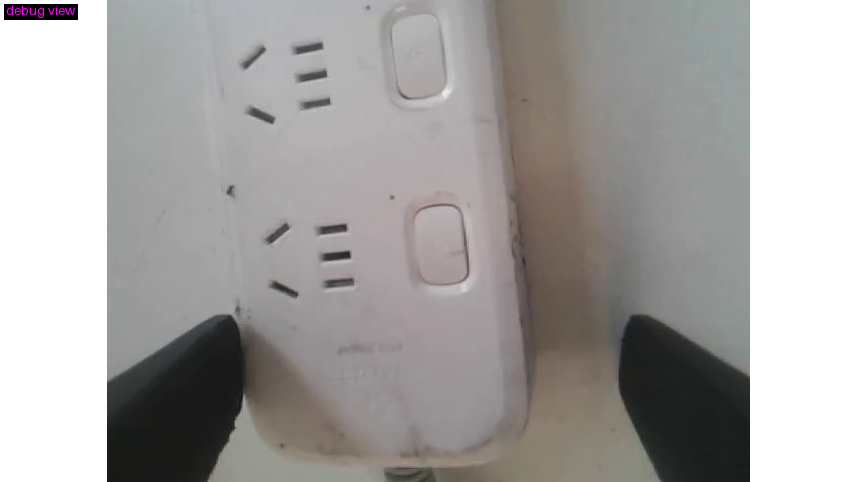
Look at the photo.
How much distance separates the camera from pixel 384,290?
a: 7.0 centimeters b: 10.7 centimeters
b

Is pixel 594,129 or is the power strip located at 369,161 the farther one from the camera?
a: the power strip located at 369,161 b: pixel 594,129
b

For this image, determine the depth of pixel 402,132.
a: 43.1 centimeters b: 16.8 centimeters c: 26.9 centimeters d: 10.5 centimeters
d

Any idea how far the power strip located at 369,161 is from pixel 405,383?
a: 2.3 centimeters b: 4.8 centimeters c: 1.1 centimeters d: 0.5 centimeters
b

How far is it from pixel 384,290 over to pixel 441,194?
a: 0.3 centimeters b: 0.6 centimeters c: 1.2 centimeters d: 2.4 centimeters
d

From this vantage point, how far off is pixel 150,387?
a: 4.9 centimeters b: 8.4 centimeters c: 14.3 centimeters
b

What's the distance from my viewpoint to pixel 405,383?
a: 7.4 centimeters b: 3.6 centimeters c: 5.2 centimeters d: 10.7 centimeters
d

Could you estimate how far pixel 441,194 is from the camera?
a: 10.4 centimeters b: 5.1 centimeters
a

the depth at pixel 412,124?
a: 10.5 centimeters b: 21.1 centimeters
a

